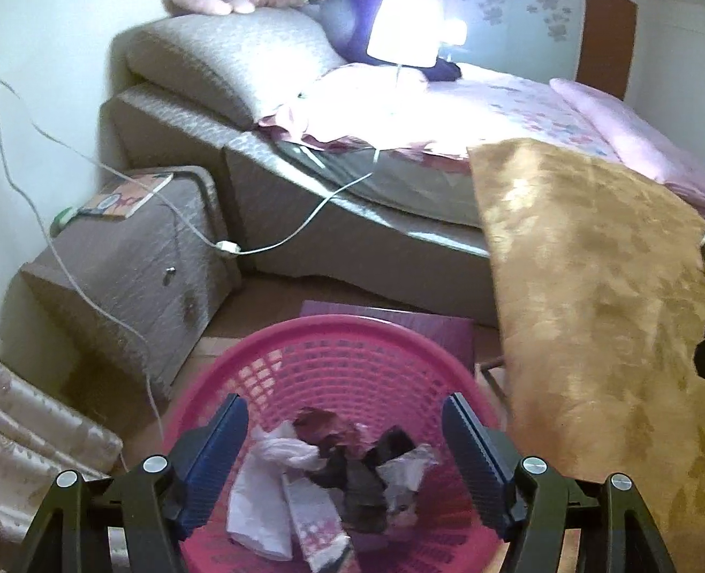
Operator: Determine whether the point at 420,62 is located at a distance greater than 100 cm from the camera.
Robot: no
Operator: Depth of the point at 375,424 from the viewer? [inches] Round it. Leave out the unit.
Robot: 11
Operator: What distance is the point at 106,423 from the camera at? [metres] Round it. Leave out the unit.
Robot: 0.67
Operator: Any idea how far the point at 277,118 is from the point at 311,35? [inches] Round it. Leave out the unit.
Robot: 27
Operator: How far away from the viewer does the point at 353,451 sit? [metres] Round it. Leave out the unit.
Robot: 0.23
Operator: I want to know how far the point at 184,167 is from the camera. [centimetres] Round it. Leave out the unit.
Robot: 74
